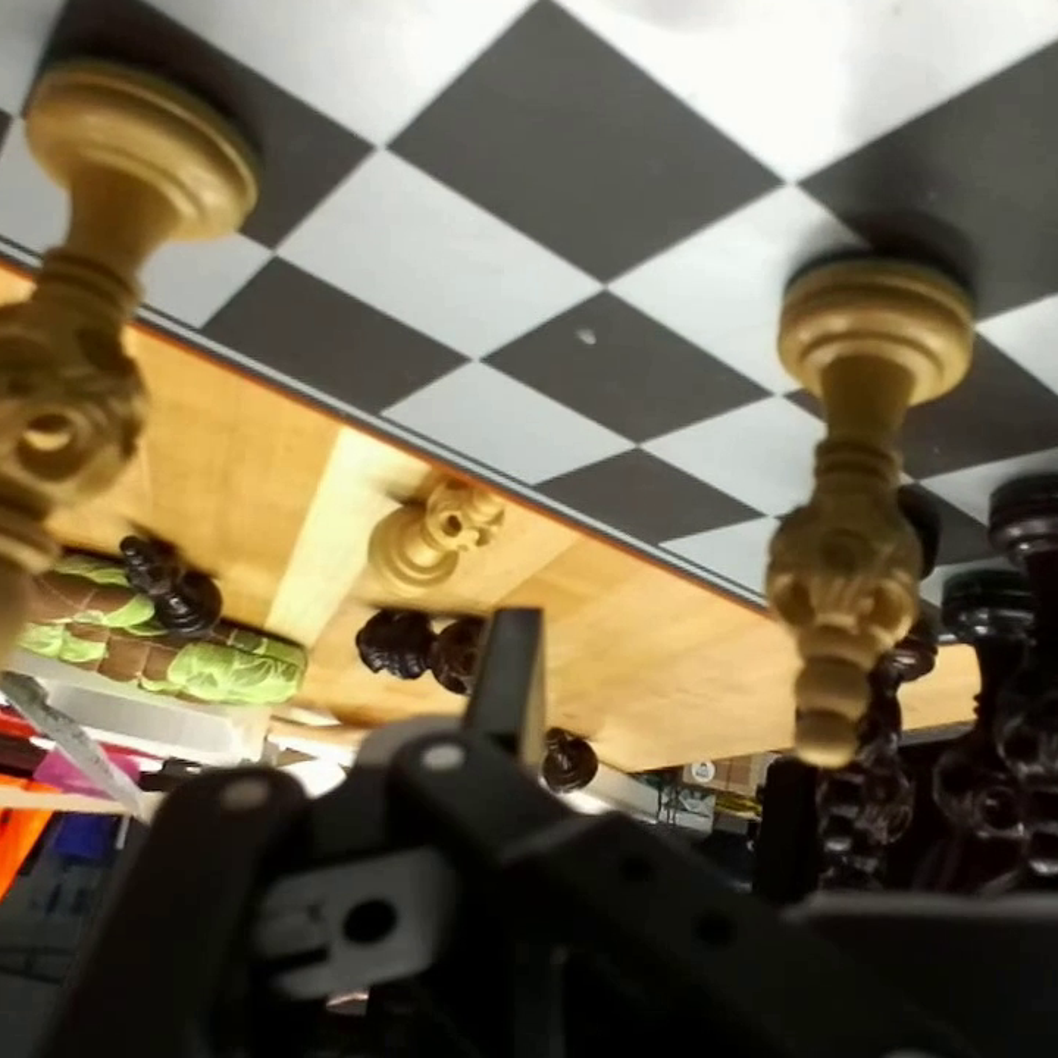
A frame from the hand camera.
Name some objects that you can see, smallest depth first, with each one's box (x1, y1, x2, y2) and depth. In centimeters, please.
- light wooden chess piece: [767, 259, 973, 767], 14.8 cm
- dark wooden chess piece: [920, 570, 1034, 893], 24.7 cm
- dark wooden chess piece: [816, 489, 940, 889], 27.3 cm
- light wooden chess piece: [369, 481, 504, 594], 31.8 cm
- dark wooden chess piece: [356, 608, 485, 697], 45.3 cm
- dark wooden chess piece: [119, 535, 223, 639], 45.8 cm

